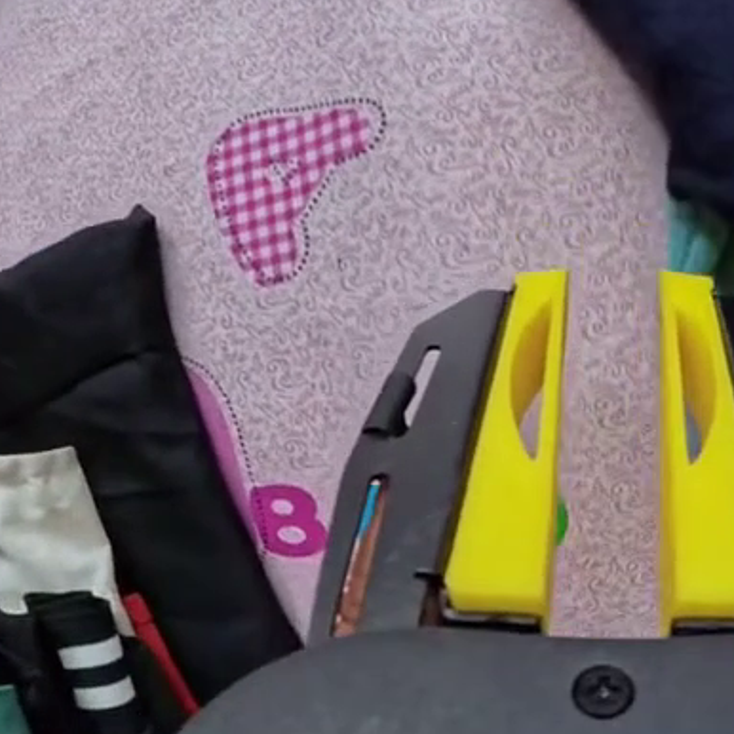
Could you estimate how far the spot at pixel (423, 139) is from the camera, in centimeters? Digits only.
19.2
Let me know the depth of the spot at pixel (227, 303). Answer in centimeters. Digits only.
23.3
How much distance separates the camera from the spot at pixel (377, 204), in centimeters? Digits only.
20.1
depth of the spot at pixel (641, 358)
Answer in centimeters. Digits only.
17.1
depth check: the spot at pixel (388, 225) vs the spot at pixel (723, 584), which is farther
spot at pixel (388, 225)
how about the spot at pixel (232, 97), is it farther than 40 cm from the camera
(yes/no)
no
how far between the spot at pixel (232, 97) and the spot at pixel (388, 225)
Answer in centimeters. Digits only.
9.8
